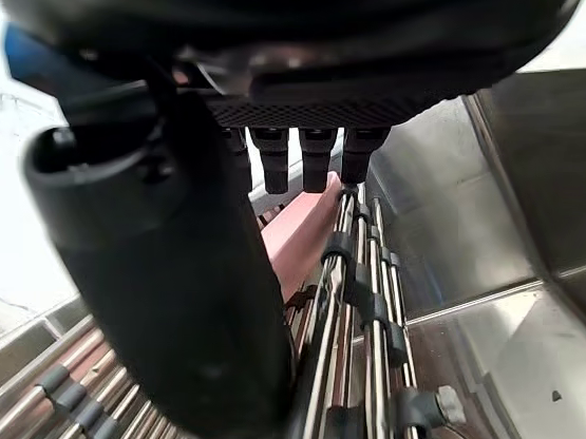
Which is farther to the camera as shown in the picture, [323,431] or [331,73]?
[323,431]

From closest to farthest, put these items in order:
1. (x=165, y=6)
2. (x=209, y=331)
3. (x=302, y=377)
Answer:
(x=165, y=6)
(x=209, y=331)
(x=302, y=377)

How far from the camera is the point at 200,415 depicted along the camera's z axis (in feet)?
0.234

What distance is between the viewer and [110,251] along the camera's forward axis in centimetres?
5.2

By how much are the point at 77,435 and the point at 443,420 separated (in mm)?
229

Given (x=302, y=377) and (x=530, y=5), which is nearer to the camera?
(x=530, y=5)

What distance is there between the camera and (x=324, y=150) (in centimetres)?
13.4

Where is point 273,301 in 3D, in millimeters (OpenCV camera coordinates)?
(-4, 19, 75)

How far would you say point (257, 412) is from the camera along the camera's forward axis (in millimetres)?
77

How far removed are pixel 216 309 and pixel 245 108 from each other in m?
0.041

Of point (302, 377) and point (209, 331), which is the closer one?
point (209, 331)

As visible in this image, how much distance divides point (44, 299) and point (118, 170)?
0.892 meters

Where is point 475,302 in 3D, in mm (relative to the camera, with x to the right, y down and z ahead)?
(213, 97, 373)

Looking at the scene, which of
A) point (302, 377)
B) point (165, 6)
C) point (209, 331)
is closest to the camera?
point (165, 6)

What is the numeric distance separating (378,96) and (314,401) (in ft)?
0.244

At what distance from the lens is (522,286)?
354 millimetres

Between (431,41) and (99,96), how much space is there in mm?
53

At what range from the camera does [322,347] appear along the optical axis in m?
0.096

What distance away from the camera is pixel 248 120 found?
0.073 metres

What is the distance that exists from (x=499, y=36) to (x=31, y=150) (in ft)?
0.242

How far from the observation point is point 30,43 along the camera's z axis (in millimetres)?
49

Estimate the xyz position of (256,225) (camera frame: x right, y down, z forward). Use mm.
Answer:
(-8, 1, 70)

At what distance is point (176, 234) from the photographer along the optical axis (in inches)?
2.17
